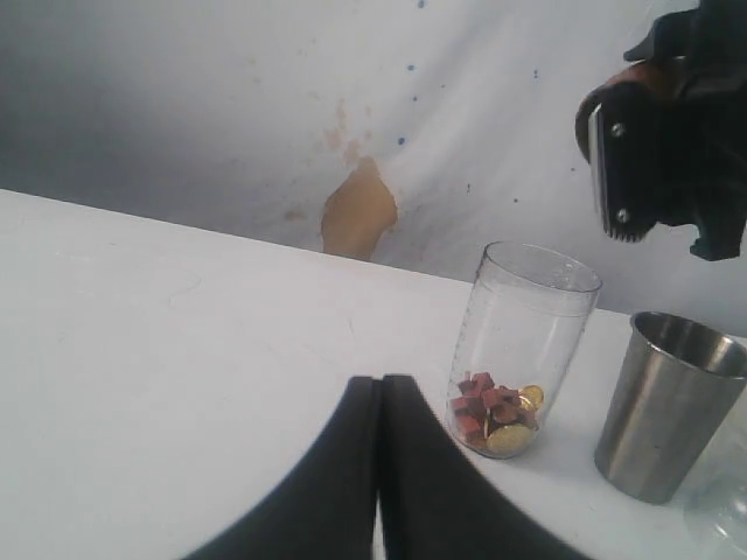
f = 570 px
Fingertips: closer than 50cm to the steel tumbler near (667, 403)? yep
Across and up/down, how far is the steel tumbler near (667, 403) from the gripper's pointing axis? right 20.1cm, then down 16.3cm
